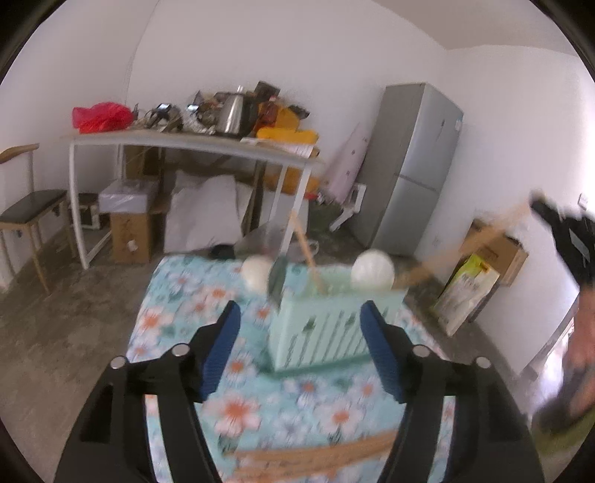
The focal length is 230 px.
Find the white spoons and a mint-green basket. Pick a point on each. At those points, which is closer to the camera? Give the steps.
White spoons: pixel (372, 267), depth ≈ 31.0 cm
Mint-green basket: pixel (327, 326), depth ≈ 26.6 cm
Compare the depths: 26.6 < 31.0
Closer: mint-green basket
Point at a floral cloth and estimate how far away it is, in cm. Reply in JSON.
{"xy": [179, 308], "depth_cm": 32.8}
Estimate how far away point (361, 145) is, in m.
1.98
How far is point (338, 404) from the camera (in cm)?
25.1
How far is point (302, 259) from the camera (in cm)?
119.9
